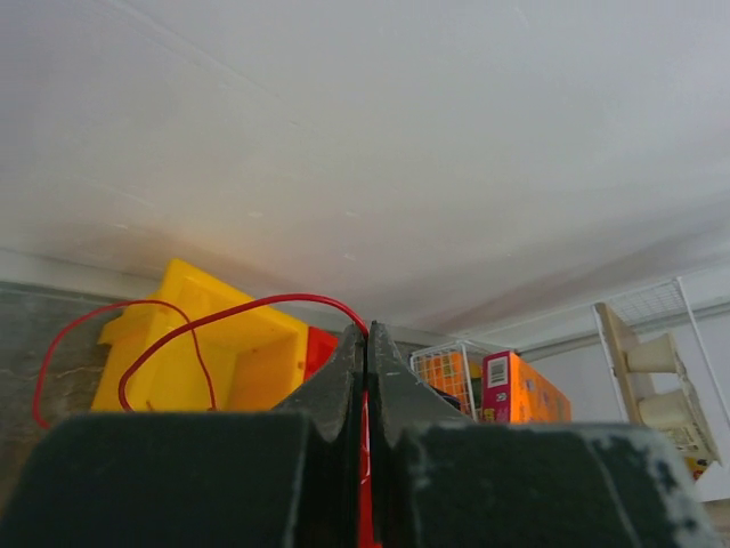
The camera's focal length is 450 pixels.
Q1. Let me check the distance from pixel x=201, y=341 to pixel x=197, y=114. I need it in mm. Roughly is fine. Answer in JSON.
A1. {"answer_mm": 200}

Q2. Depth to pixel x=621, y=24, please. I need it in mm. Roughly is fine. Answer in JSON.
A2. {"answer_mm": 197}

Q3. Does the camera see pixel x=201, y=341 at a greater distance than pixel x=106, y=356? Answer in JSON.
A3. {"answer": true}

Q4. distance pixel x=480, y=329 and pixel x=621, y=24
I need it in mm. Roughly is fine. Answer in JSON.
A4. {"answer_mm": 586}

